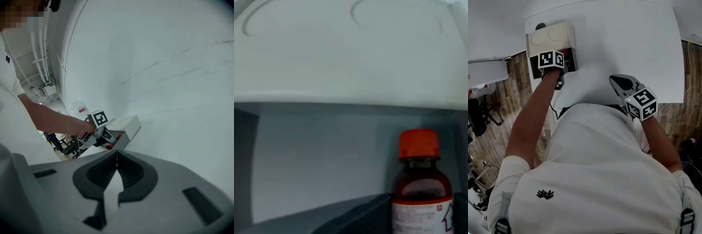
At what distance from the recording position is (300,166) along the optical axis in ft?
0.334

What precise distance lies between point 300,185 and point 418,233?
7.9 cm

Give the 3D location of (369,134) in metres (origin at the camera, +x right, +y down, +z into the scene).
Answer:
(0.013, 0.013, 0.105)

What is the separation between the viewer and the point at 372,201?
7.8 cm

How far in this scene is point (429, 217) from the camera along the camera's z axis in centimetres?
6.4

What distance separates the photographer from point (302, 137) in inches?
4.25

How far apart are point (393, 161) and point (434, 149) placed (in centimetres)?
3.1

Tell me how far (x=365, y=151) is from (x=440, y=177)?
2.10 inches

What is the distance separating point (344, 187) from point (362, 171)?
0.050ft

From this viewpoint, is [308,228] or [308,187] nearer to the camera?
[308,228]

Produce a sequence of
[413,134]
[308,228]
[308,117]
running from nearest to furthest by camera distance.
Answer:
[308,228] < [413,134] < [308,117]

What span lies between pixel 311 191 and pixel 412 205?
65mm

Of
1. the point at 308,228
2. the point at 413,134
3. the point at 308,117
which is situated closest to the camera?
the point at 308,228

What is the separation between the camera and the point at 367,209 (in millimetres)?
70

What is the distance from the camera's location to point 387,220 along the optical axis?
0.256 ft

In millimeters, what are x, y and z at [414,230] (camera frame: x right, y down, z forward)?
(30, 68, 67)

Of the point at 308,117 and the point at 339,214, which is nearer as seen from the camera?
the point at 339,214

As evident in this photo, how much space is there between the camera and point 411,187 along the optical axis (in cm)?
7.9

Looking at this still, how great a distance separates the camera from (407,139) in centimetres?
8.8

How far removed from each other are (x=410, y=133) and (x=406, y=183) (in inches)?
1.30

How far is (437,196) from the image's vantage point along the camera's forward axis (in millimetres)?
69

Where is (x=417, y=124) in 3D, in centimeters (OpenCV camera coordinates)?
(4.9, 0.5, 10.3)
